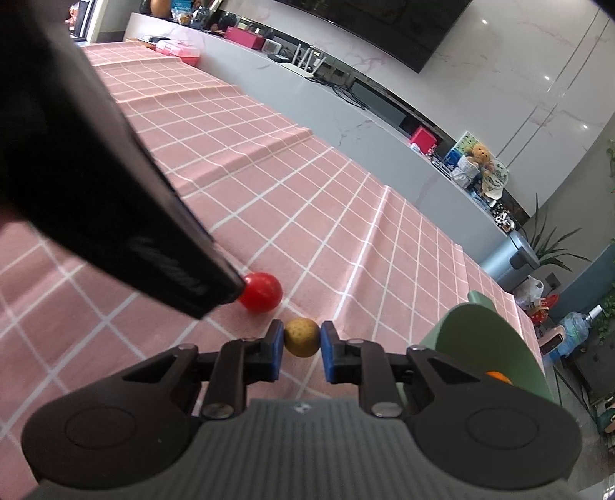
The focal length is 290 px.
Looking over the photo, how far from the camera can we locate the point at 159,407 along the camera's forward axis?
52 millimetres

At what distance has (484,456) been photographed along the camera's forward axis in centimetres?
3.6

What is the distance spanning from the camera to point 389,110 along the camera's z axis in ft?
5.229

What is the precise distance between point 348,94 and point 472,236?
1.151 meters

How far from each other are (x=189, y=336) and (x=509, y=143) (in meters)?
1.947

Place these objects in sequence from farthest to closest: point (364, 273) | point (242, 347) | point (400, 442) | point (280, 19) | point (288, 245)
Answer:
point (280, 19) → point (364, 273) → point (288, 245) → point (242, 347) → point (400, 442)

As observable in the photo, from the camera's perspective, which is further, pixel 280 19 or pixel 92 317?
pixel 280 19

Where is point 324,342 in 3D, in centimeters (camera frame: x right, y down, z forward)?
(0.9, 3.5, 11.8)

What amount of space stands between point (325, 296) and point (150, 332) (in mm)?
136

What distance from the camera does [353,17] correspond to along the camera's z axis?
47.78 inches

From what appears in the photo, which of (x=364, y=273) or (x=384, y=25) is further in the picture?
(x=384, y=25)

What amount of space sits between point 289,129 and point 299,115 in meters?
1.248

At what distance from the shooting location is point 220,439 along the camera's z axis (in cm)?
4.5

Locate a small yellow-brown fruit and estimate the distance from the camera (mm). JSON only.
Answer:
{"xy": [302, 337], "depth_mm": 138}

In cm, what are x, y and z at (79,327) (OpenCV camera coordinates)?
(-12.4, 3.8, 12.0)

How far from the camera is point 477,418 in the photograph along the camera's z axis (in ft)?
0.154

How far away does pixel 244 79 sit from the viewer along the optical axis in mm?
1490

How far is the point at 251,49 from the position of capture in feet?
4.882
